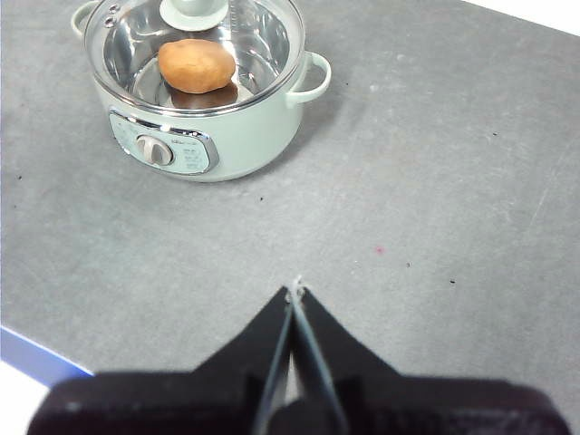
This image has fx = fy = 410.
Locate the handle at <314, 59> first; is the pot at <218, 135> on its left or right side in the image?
left
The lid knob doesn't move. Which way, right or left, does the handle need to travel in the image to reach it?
left
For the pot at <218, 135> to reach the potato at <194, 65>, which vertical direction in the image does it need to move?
up
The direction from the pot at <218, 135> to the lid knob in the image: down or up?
up
